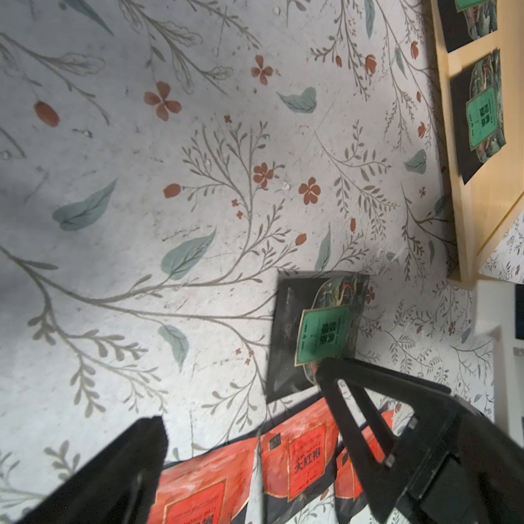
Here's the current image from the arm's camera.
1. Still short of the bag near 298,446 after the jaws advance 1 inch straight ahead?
yes
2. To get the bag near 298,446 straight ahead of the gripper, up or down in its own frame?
down
